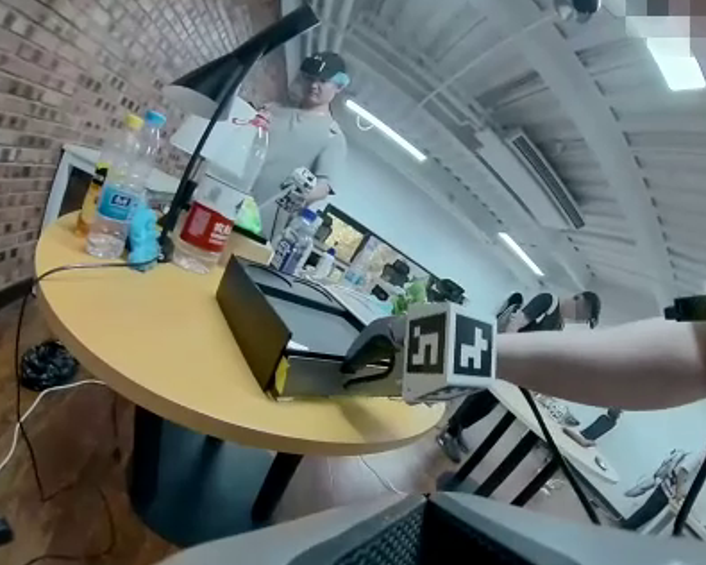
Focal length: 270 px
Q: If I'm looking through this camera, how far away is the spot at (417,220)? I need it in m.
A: 4.47 metres
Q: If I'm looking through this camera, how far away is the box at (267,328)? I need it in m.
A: 0.31 metres
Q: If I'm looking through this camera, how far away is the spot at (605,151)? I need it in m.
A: 1.50 metres
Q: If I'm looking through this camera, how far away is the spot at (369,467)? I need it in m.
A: 1.22 metres
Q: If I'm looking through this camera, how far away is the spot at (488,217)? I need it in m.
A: 4.26 metres
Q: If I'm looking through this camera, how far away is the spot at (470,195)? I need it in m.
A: 4.23 metres
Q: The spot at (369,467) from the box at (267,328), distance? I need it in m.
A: 1.31 metres
